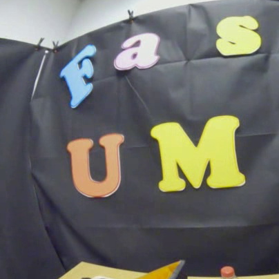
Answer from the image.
[INFO] closer: the spot at (248, 154) or the spot at (119, 204): spot at (248, 154)
[INFO] depth reading for the spot at (215, 101) (cm): 82
[INFO] nearest pick (the spot at (170, 12), the spot at (168, 213)): spot at (168, 213)
[INFO] Distance (the spot at (170, 12), the spot at (215, 101)) (cm): 65
